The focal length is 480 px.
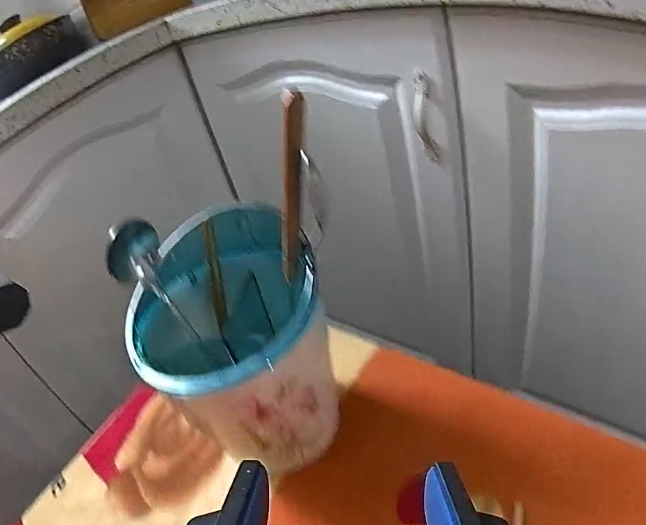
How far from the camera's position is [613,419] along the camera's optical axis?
1.980 ft

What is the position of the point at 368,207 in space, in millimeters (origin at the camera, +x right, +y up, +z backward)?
(64, 79, -684)

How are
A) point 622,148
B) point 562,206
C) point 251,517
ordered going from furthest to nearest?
point 562,206 → point 622,148 → point 251,517

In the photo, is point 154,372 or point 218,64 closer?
point 154,372

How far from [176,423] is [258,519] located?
298mm

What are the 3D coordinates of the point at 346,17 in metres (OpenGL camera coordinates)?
(0.024, 0.283, -0.499)

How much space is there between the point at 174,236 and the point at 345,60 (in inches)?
13.72

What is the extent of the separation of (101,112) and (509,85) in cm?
54.3

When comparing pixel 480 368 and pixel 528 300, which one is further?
pixel 480 368

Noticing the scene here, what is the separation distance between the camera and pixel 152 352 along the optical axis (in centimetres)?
27.8

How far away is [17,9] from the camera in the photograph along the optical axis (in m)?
0.868

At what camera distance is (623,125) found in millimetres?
380

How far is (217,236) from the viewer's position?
31.3 centimetres

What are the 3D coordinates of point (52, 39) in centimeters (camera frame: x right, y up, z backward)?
(-52.8, 47.0, -77.6)

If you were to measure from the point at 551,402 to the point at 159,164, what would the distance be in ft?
2.404

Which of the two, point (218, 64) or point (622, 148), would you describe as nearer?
point (622, 148)

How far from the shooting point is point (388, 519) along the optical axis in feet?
0.852

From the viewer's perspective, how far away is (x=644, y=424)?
56.3cm

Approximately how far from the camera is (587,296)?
20.58 inches

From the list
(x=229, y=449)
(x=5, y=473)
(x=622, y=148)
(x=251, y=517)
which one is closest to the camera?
(x=251, y=517)

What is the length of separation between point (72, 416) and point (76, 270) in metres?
0.244

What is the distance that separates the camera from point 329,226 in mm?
769

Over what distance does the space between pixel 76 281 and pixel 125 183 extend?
166 millimetres
